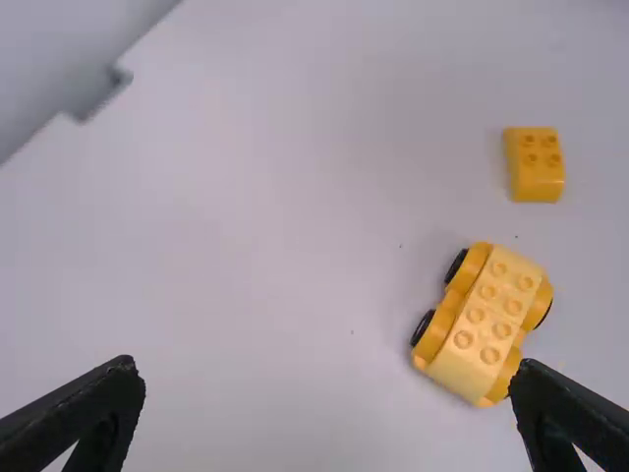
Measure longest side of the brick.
I'd say 2.3 inches.
